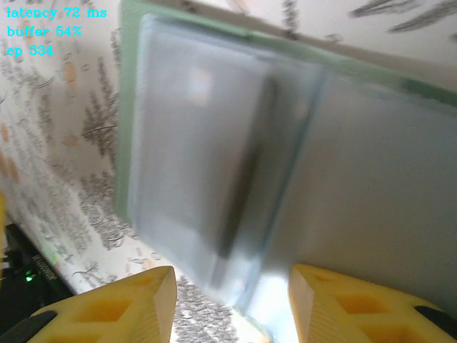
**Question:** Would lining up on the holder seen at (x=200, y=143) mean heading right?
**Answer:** No.

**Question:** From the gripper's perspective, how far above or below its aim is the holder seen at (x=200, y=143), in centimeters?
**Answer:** It's 3.7 cm up.

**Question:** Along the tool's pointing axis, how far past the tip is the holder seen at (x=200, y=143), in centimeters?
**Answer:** I'd say 3.0 cm.

